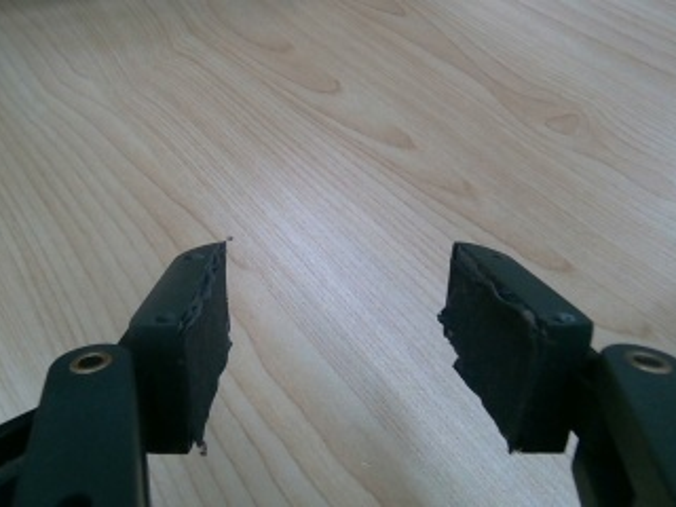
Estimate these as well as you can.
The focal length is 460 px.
**Find the depth of point 501,218. Round it. Reply in plain English.**
Estimated at 19 cm.

**Estimate, in the real 3D scene, the distance from point 127,214 to point 501,218. Round it. Reply in plain English.**
Approximately 16 cm.

**Measured from the camera, is point 404,440 farther than point 127,214? (yes/no)**
No

**Which one is deeper in the image, point 72,364 or point 537,222? Reply in plain English.**
Point 537,222 is deeper.

**I'm trying to figure out if point 136,60 or point 239,486 is closer to the camera. Which? Reply in plain English.**
Should be point 239,486.

**distance point 239,486 and point 136,60
Round it. Reply in plain English.**
Best guess: 23 cm.

